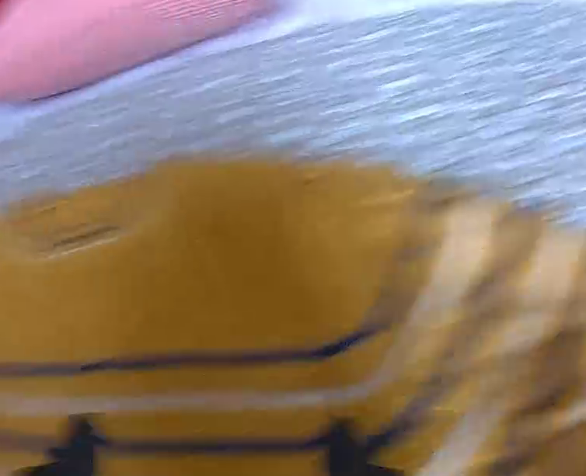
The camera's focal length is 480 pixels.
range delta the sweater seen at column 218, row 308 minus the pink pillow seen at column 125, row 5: -6.1 inches
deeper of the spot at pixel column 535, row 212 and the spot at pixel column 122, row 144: the spot at pixel column 122, row 144
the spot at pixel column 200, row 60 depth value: 19.8 inches
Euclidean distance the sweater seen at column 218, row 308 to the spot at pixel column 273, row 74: 11.2 inches
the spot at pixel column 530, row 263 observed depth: 9.7 inches
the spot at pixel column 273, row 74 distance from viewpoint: 18.0 inches
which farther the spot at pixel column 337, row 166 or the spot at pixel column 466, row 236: the spot at pixel column 337, row 166
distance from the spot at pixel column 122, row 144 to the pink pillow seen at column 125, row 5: 5.7 inches
